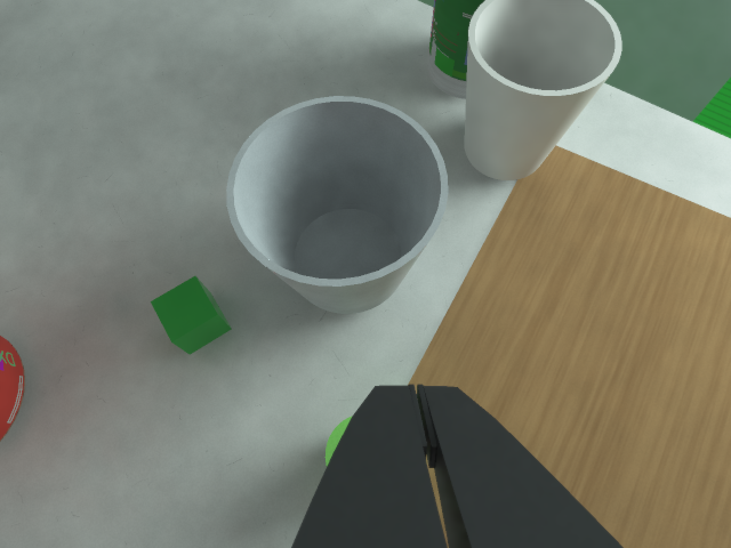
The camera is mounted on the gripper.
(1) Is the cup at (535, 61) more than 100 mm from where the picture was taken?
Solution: Yes.
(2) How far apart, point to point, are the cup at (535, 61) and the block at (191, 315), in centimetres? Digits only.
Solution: 22.4
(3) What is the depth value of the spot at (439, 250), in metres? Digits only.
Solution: 0.280
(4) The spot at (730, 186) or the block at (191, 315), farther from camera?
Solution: spot at (730, 186)
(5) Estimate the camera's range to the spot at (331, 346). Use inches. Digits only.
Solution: 10.3
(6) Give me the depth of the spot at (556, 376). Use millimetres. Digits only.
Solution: 251
